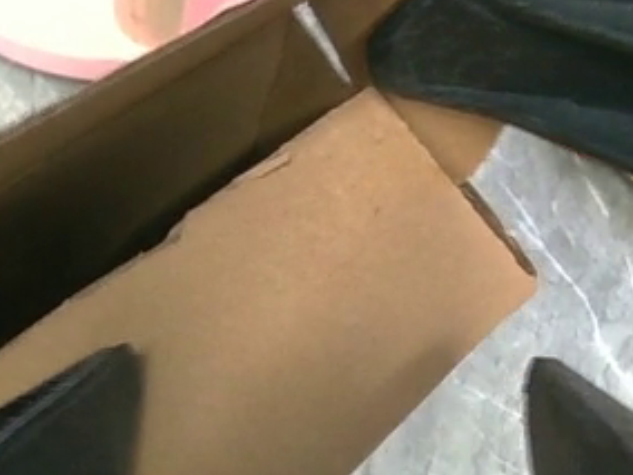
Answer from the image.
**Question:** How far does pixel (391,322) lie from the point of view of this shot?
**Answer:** 171 mm.

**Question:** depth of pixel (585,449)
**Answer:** 111 mm.

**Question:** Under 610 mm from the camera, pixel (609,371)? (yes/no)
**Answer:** Yes.

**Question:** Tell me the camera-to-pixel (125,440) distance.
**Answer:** 146 mm.

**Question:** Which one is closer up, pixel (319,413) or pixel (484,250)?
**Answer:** Pixel (319,413).

